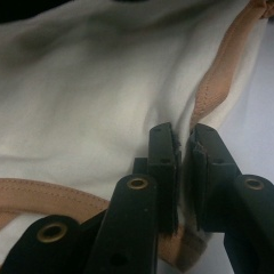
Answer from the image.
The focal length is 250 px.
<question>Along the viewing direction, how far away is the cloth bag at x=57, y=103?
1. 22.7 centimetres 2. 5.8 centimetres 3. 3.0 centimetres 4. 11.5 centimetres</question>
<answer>4.</answer>
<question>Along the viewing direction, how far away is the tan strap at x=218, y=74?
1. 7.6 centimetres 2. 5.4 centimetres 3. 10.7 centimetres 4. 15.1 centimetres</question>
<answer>3.</answer>
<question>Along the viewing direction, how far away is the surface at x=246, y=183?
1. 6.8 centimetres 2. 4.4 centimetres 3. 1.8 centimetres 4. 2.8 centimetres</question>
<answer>1.</answer>
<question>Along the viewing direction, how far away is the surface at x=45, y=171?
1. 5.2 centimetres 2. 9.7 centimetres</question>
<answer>2.</answer>
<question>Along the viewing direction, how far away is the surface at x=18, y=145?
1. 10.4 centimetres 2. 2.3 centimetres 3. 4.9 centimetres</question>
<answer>1.</answer>
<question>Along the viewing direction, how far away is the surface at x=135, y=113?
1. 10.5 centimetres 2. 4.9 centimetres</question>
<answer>1.</answer>
